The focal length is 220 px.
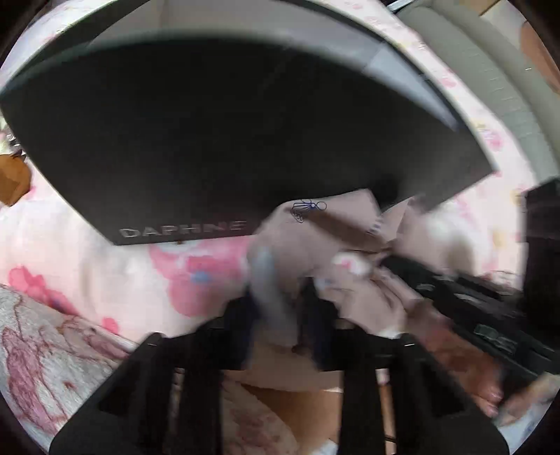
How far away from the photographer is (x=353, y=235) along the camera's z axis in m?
0.125

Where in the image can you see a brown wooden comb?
(12, 180)

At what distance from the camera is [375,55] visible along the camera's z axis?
0.217 metres

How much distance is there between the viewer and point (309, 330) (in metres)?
0.083

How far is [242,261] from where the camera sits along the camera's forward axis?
127mm

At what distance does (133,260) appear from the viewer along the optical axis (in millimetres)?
105

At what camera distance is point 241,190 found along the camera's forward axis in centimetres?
9.4

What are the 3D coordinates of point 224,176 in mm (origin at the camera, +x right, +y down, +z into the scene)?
(-22, -21, 83)

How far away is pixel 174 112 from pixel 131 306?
4.18 inches

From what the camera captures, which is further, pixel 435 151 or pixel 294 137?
pixel 435 151

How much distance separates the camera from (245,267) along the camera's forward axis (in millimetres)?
127

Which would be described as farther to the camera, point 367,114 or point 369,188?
point 369,188

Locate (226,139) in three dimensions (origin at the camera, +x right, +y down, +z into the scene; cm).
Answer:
(-1.8, -3.0, 6.6)

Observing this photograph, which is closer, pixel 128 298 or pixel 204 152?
pixel 204 152

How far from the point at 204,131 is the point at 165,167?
0.022m

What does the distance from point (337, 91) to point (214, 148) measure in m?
0.045

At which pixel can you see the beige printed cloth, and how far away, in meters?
[336,241], 0.126 meters

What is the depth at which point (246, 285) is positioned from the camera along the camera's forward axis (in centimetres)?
12.1

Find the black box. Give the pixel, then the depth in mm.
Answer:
(245,133), 66 mm

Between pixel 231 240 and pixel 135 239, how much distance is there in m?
0.059
